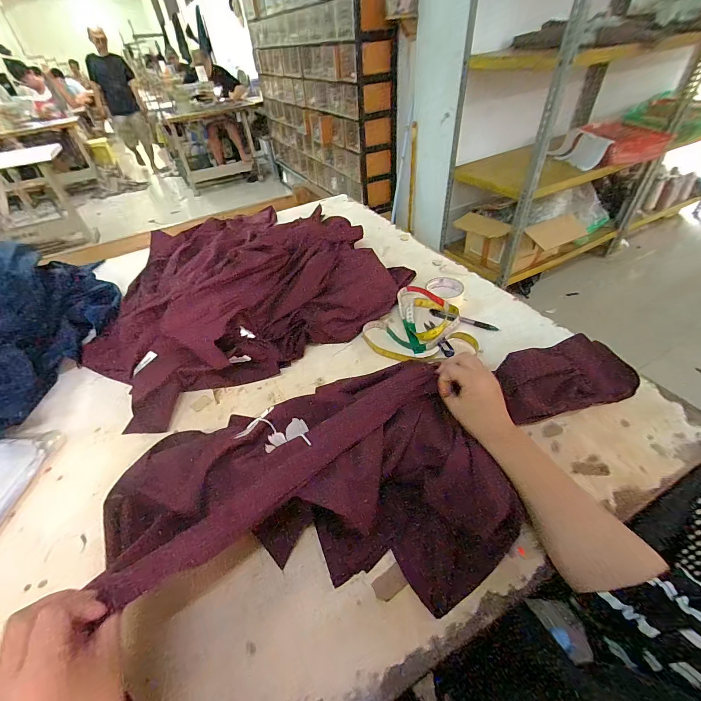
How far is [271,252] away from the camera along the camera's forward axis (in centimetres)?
68.9

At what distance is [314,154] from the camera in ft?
8.310

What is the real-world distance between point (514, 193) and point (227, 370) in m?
1.580

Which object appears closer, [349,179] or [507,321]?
[507,321]

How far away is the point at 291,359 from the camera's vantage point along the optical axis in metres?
0.622

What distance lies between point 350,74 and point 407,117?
38.5 centimetres

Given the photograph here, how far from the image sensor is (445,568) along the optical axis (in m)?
0.365

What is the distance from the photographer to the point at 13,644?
21.7 centimetres

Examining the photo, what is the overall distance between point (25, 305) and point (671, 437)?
107.2cm

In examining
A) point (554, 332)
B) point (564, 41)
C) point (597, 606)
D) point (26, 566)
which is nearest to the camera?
point (597, 606)

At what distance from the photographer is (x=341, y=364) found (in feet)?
2.005

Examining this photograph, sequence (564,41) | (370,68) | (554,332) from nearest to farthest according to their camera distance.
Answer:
1. (554,332)
2. (564,41)
3. (370,68)

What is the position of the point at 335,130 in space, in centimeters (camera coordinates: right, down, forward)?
(-9.9, -143.3, 217.3)

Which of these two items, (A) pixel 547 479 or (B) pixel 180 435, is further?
(B) pixel 180 435

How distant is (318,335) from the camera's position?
2.094ft

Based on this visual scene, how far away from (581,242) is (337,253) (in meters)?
1.755

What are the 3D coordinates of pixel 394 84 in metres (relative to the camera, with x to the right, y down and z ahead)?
(0.245, -1.476, 1.849)

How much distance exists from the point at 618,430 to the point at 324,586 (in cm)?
44.1

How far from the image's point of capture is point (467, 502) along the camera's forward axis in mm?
387

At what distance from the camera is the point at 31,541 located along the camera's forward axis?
42.9cm

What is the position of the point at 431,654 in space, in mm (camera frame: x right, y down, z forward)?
(78, 293, 322)

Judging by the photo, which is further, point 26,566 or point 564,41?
point 564,41

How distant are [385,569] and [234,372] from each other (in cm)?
39.3
